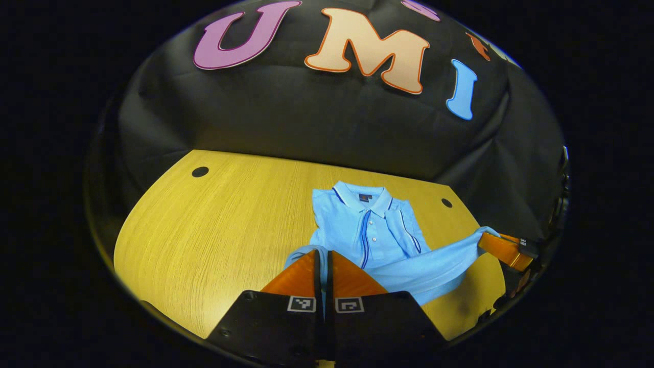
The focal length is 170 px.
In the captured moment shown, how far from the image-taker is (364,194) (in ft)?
1.316

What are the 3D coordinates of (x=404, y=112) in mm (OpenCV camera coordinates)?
(222, -238, 385)

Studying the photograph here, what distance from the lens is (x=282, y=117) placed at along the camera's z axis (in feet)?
1.281

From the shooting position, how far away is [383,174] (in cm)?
53.8

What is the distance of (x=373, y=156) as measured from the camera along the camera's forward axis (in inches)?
19.30

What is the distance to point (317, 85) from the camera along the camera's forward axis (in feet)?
1.091

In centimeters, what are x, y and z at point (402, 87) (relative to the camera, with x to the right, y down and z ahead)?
(20.7, -30.3, 33.2)

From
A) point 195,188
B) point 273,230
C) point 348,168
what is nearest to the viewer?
point 273,230

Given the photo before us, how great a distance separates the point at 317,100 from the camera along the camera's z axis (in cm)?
36.4

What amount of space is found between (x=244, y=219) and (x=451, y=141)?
682 mm

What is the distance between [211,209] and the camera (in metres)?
0.277

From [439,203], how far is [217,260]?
0.616 metres

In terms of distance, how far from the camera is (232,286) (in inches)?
6.62

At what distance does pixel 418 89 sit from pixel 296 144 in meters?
0.409

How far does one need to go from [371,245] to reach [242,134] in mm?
466

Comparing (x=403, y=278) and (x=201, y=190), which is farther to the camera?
(x=201, y=190)

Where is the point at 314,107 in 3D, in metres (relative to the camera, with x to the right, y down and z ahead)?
(-0.031, -0.231, 0.376)

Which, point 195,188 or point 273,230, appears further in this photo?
point 195,188

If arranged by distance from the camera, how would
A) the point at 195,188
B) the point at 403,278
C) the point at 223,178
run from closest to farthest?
the point at 403,278
the point at 195,188
the point at 223,178

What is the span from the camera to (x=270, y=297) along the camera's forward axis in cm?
6.3

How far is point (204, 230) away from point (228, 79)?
423 mm

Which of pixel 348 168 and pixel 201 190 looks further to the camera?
pixel 348 168

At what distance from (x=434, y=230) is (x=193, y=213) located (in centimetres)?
56.5
